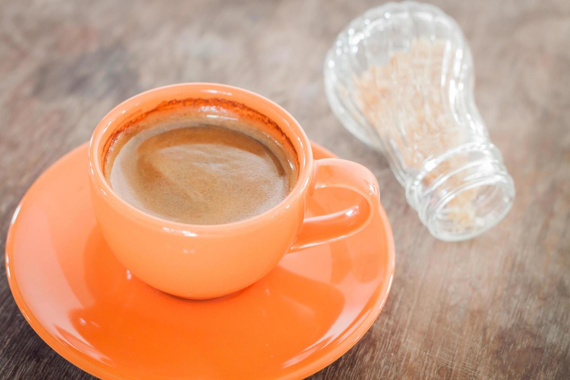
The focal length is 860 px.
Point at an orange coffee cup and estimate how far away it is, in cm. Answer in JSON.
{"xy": [223, 242], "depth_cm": 28.1}
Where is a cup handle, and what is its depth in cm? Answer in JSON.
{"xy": [346, 216], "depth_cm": 31.5}
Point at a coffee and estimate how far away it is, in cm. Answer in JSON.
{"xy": [201, 167], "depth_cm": 32.2}
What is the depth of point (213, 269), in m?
0.290
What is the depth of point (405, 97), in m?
0.397
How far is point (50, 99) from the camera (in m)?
0.422
